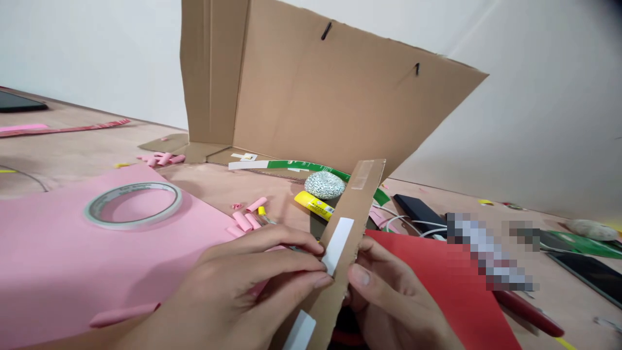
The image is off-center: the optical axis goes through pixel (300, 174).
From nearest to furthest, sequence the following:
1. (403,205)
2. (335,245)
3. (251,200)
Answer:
(335,245)
(251,200)
(403,205)

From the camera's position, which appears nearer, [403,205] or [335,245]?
[335,245]

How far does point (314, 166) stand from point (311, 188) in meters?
0.11

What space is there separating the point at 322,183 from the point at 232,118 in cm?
27.7

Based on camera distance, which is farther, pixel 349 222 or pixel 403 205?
pixel 403 205

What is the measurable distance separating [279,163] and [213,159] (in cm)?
14.4

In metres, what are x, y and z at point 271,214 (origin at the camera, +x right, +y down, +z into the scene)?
(-0.048, 0.089, 0.256)

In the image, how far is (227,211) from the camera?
239 millimetres

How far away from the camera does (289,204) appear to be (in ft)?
0.93

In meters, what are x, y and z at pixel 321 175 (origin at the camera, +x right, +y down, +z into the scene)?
(0.040, 0.002, 0.303)

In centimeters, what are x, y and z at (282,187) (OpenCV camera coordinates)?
(-3.8, 3.6, 32.0)

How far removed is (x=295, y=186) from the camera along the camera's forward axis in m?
0.33

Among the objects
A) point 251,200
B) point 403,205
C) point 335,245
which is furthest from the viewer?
point 403,205

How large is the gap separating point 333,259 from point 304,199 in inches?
5.94

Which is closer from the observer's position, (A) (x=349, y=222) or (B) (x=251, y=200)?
(A) (x=349, y=222)

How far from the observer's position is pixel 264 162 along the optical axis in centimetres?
32.8

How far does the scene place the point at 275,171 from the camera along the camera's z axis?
1.142 ft

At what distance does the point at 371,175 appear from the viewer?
0.20 metres

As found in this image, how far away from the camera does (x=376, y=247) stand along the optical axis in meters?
0.16

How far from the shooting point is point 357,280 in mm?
118

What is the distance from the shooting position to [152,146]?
327mm

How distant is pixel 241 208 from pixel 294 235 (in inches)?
5.81

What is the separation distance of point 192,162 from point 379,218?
41.5 centimetres
